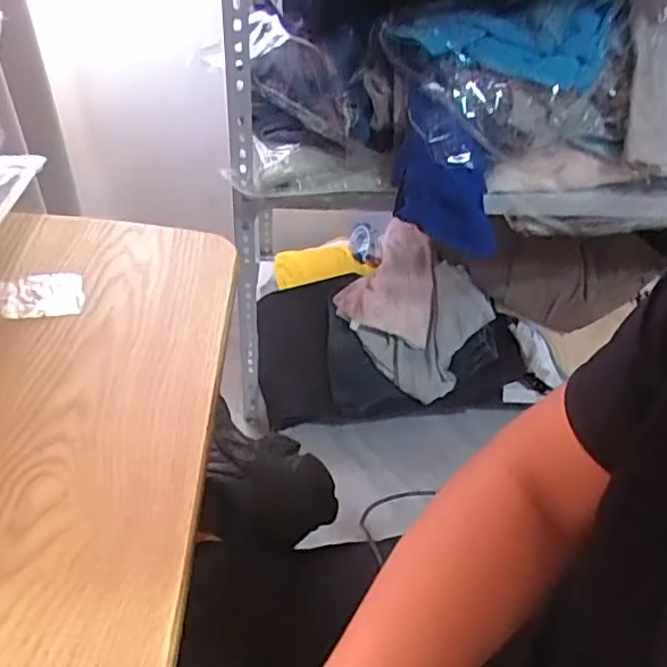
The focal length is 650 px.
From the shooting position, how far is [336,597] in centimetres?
62.6

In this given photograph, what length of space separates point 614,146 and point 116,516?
0.839 m

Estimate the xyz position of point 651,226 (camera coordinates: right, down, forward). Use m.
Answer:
(0.454, -0.153, 0.950)

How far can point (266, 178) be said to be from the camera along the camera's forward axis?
2.947 ft

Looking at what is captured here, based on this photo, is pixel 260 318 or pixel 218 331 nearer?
pixel 218 331

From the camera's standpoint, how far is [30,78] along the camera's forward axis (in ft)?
3.407

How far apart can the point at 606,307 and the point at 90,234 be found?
0.961 meters

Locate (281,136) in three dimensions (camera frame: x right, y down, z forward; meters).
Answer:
(-0.077, -0.286, 0.933)

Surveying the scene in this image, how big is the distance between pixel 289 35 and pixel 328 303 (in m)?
0.507

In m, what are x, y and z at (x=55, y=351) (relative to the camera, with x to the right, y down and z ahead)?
(-0.218, 0.014, 0.494)

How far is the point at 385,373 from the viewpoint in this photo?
49.63 inches

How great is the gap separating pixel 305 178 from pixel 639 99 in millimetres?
463

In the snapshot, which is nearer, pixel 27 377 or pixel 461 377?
pixel 27 377

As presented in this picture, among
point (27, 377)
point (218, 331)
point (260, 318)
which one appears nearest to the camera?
point (27, 377)

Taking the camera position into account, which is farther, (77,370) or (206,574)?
(206,574)

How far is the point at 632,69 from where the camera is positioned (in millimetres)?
899

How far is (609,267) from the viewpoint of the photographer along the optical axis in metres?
1.216

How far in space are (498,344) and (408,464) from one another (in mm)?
304

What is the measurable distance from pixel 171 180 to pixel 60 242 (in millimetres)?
735

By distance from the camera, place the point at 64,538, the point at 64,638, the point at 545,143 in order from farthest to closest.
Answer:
the point at 545,143
the point at 64,538
the point at 64,638

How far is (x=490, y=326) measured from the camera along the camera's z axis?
126.4 centimetres

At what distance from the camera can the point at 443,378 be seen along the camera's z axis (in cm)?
126.7

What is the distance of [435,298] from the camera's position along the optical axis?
128.6 cm
